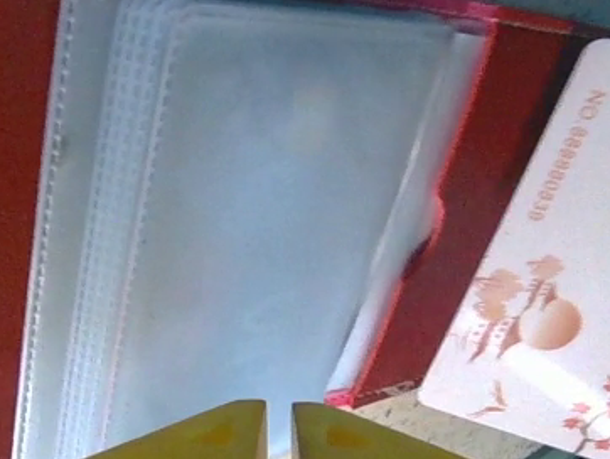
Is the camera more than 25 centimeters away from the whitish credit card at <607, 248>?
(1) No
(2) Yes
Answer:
(1) No
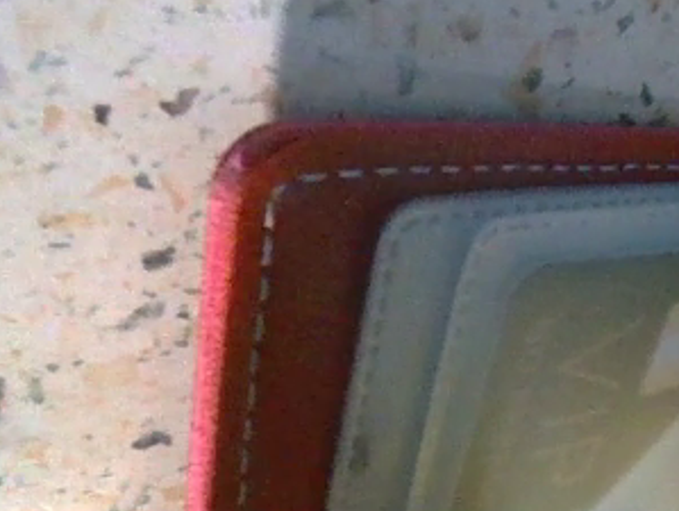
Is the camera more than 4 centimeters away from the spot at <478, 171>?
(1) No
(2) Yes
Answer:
(2) Yes
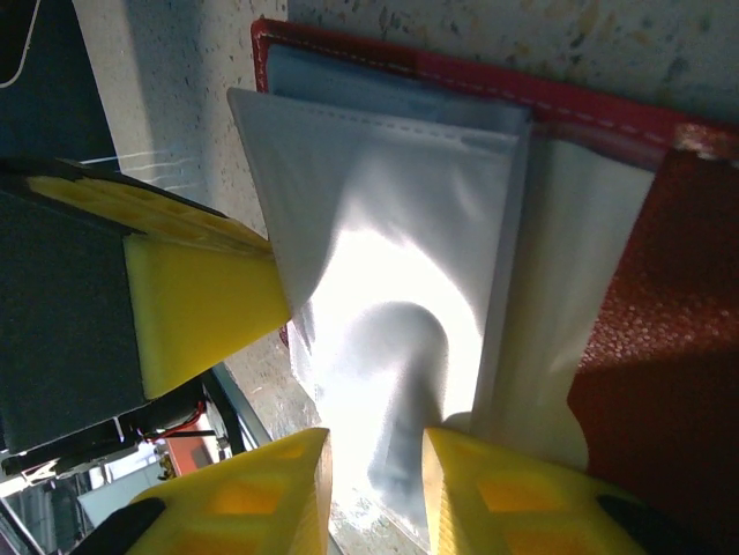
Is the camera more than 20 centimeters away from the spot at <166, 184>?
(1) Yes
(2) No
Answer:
(1) Yes
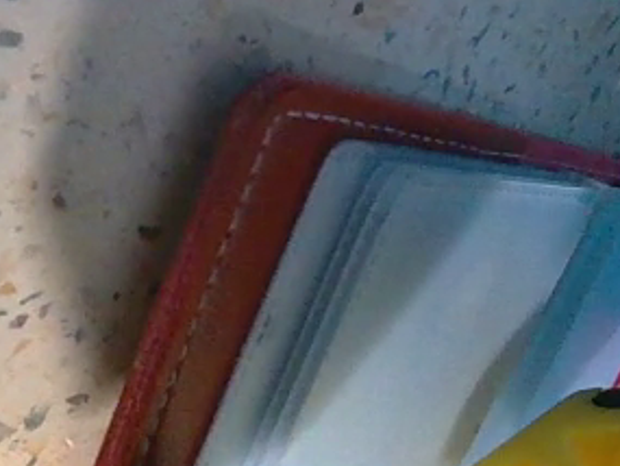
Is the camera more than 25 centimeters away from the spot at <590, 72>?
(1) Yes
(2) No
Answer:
(2) No
